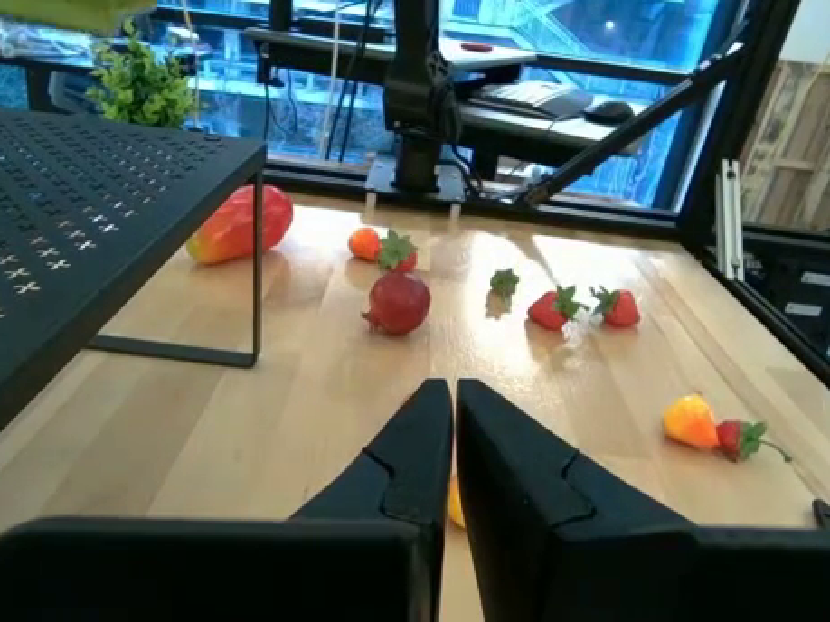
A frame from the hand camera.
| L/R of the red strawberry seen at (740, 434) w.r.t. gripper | Right. |
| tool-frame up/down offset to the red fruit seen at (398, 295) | Down by 4 in. |
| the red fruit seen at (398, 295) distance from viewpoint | 18 in. |
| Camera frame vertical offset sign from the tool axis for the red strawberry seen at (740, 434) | Down. |
